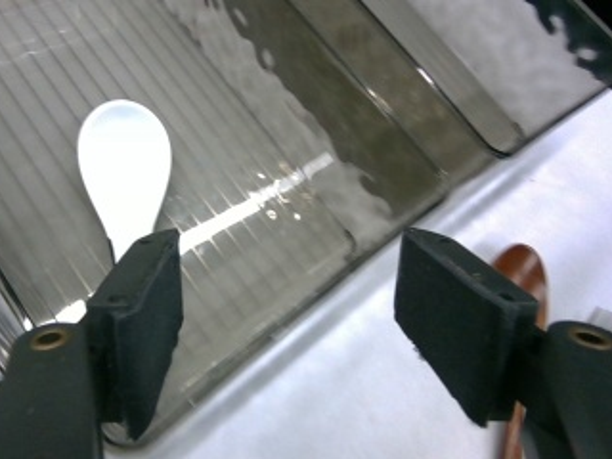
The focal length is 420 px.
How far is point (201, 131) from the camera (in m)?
0.236
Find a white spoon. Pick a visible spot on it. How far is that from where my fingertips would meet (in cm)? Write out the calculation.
Where the fingertips would meet: pixel (291, 257), depth ≈ 11.4 cm
White spoon: pixel (125, 150), depth ≈ 19.7 cm
Forward = object depth - fingertip depth = 19.7 - 11.4 = 8.3 cm
Right of the fingertips ≈ -7.2 cm
Down from the fingertips ≈ -4.5 cm
Distance = √(forward² + right² + down²) = √(8.3² + (-7.2)² + (-4.5)²) = 11.9 cm
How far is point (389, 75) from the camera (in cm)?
19.7
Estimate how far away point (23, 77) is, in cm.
22.3
